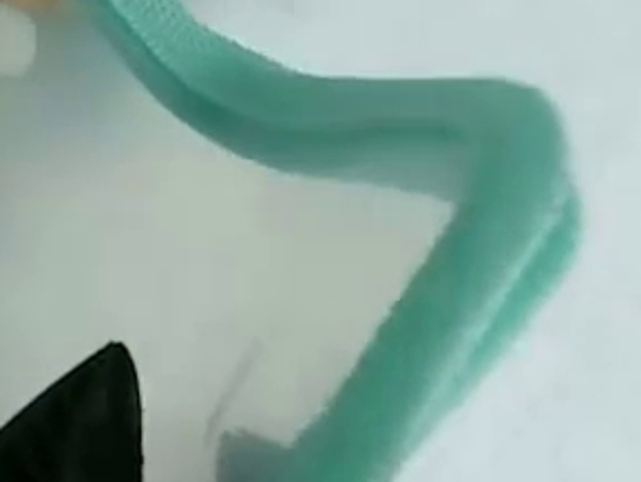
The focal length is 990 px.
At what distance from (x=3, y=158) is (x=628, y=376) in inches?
5.72

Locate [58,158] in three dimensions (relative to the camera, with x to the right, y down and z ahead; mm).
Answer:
(-45, -14, 167)

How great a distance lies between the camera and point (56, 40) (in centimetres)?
16.0

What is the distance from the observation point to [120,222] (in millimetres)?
175

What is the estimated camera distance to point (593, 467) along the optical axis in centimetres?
23.4

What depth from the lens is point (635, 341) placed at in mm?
228

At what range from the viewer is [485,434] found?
224 millimetres

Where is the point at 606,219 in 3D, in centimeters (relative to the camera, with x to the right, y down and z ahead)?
(6.0, -0.4, 21.9)

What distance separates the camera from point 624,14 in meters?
0.208

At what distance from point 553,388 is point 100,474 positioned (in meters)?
0.130

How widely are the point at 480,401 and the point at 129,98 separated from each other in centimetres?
10.5

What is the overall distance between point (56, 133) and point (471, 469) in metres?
0.120

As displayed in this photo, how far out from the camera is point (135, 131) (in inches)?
6.75

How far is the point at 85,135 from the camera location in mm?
168

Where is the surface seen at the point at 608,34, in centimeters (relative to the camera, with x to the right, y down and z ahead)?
(5.6, -4.1, 20.8)

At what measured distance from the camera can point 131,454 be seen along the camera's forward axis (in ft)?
0.427
